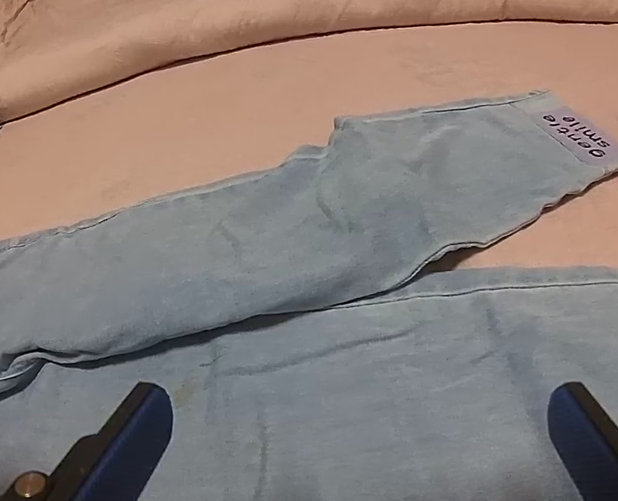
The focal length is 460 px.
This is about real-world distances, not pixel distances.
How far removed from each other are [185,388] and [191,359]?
18 mm

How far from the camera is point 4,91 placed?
24.27 inches

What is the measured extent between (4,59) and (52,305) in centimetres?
75.0

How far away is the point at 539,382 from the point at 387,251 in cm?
11.6

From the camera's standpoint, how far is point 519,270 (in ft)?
0.843

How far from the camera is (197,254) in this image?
31.1 cm

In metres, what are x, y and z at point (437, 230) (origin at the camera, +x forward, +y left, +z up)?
(0.277, -0.078, 0.013)

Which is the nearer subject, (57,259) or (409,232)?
(409,232)

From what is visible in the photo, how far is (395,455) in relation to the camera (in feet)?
0.651

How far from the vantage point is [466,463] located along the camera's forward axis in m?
0.188

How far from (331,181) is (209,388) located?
0.169 meters

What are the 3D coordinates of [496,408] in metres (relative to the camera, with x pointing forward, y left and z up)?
(0.202, -0.090, -0.077)

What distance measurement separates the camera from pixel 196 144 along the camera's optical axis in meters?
0.438

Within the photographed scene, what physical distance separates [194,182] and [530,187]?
0.894 feet

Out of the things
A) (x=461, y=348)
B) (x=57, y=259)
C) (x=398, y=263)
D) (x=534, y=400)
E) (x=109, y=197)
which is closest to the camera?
(x=534, y=400)

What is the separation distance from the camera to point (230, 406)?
0.767 ft

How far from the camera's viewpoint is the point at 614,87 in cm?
37.9

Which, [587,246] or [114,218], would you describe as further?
[114,218]

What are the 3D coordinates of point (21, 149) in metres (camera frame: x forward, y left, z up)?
(0.560, 0.415, 0.145)

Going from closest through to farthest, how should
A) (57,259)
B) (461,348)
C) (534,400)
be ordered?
(534,400) → (461,348) → (57,259)

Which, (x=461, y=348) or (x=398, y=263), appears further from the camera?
(x=398, y=263)

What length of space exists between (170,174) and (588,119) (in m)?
0.385

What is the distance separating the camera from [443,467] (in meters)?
0.189
